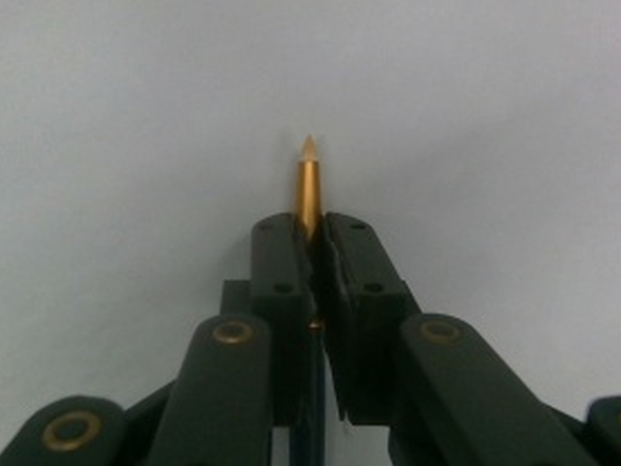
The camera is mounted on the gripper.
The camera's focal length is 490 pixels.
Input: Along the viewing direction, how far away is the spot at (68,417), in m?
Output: 0.056m
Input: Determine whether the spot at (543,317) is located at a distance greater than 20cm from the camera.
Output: no
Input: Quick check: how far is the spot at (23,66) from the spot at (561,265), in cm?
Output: 13.3cm
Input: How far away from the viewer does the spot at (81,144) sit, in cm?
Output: 10.1cm
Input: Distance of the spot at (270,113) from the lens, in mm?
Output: 108mm
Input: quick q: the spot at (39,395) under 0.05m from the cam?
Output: no
